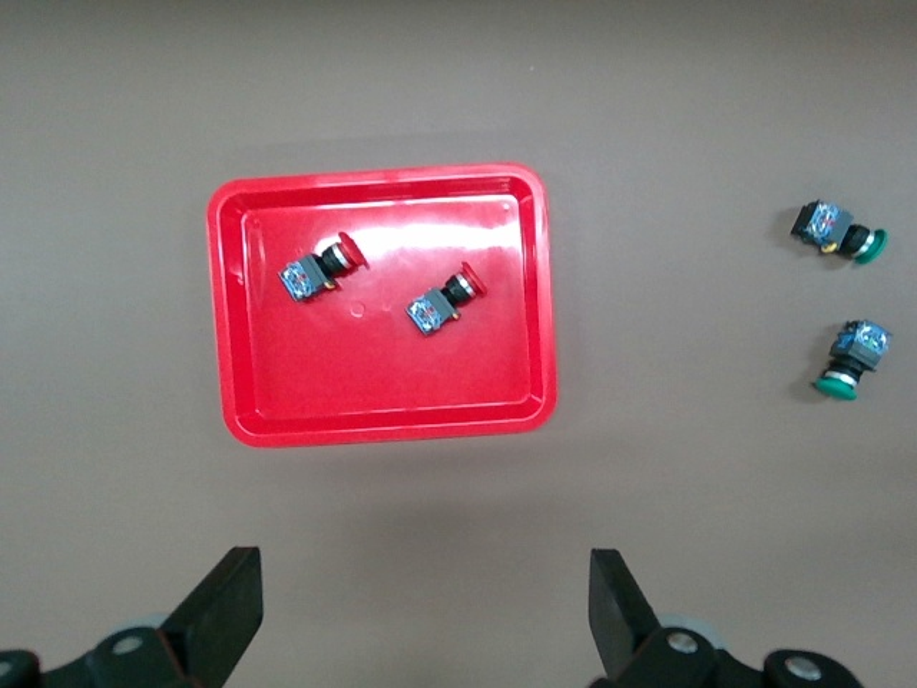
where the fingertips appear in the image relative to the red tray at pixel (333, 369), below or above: below
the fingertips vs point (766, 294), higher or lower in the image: lower
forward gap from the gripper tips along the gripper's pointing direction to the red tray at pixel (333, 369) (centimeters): 41.1
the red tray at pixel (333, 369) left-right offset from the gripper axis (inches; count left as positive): 4.9
